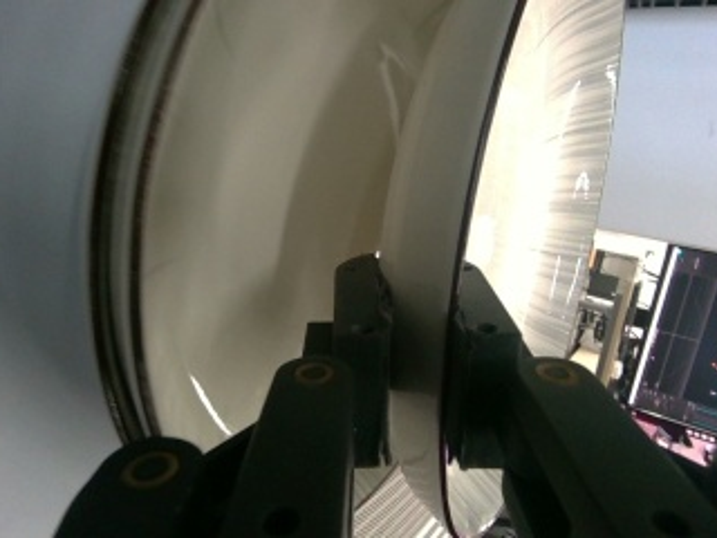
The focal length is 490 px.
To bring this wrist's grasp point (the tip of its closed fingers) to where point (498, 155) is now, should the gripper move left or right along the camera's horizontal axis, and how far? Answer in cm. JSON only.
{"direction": "right", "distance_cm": 5.6}

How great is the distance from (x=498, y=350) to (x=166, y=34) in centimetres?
9.3

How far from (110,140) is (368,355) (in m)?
0.070

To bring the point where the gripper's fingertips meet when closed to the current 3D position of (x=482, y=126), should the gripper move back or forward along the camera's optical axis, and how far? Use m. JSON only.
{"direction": "back", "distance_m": 0.028}

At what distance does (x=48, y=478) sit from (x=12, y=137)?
73 millimetres

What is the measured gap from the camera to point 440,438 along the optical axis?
0.093 metres

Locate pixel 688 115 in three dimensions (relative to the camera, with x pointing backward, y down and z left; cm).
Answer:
(-154.8, -49.4, -106.1)

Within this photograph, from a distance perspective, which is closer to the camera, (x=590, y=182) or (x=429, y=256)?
(x=429, y=256)

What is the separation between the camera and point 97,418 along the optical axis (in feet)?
0.373

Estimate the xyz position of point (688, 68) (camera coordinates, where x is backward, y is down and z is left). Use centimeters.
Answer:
(-152.5, -63.6, -104.6)

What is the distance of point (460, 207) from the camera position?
0.280ft

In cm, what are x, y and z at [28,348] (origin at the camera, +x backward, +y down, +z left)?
(-9.7, 1.6, 6.6)

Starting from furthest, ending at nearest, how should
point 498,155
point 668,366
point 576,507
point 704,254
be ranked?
point 668,366
point 704,254
point 498,155
point 576,507

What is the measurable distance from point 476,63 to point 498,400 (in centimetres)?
5.8

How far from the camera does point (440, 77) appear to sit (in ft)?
0.296

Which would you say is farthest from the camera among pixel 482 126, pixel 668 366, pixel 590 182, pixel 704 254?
pixel 668 366

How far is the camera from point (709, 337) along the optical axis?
1.709 meters

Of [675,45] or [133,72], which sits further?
[675,45]

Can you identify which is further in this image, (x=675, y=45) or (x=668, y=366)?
(x=668, y=366)

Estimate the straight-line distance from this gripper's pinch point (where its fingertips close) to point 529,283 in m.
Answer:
0.164

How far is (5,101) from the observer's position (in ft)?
0.275

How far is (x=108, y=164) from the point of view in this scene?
3.99 inches

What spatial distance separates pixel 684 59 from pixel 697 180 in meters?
0.386

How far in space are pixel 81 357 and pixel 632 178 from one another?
1892 millimetres

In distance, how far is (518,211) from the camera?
0.242m

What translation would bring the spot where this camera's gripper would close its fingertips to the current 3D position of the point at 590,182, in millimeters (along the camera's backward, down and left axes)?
(-140, -51, -112)

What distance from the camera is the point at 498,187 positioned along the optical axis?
9.06 inches
